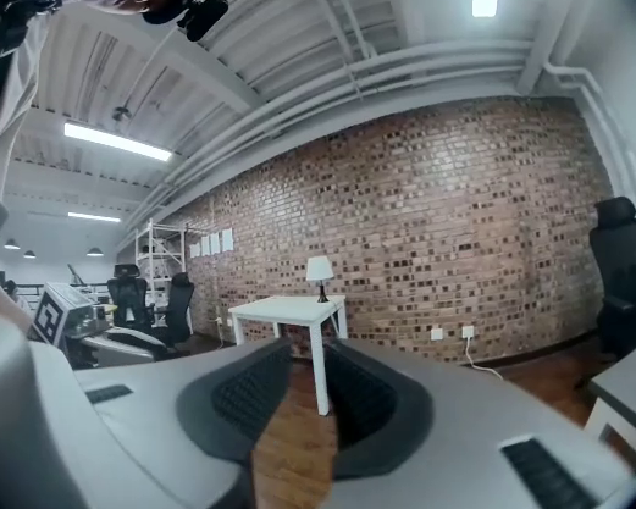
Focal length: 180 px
> what depth is point (392, 291) at
140 cm
> What is the Euclidean distance between point (383, 303) and point (299, 217)?
108 cm
> Find the distance between point (299, 217) and the camera.
174 cm
> What distance is point (350, 211) from the camera at?
154 cm
> How far back from the lens is point (416, 147)?
129 cm
